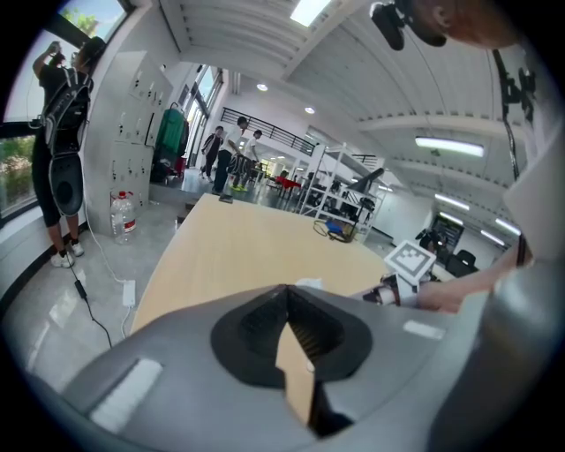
Q: How far off is the spot at pixel (352, 244) from whoever took this picture?
Options: 0.5 feet | 5.5 feet | 1.1 feet | 2.5 feet
A: 2.5 feet
Q: Is the spot at pixel (378, 270) farther from the camera than the spot at pixel (391, 131), or is it the other way around?
Options: the spot at pixel (391, 131) | the spot at pixel (378, 270)
A: the spot at pixel (391, 131)
Q: Judging from the image, how far is the spot at pixel (318, 243) from the spot at pixel (184, 144)?
Options: 4.8 feet | 10.2 feet
A: 10.2 feet
Q: Is the spot at pixel (318, 243) more than 0.8 feet from where the picture was taken?
Options: Yes | No
A: Yes
Q: If I'm looking through this camera, how far away is the spot at pixel (184, 144)?
Options: 3.9 feet | 20.1 feet | 6.8 feet | 11.7 feet
A: 6.8 feet
Q: what depth is the spot at pixel (177, 132) at
Options: 11.3 feet | 22.3 feet | 5.7 feet
A: 5.7 feet
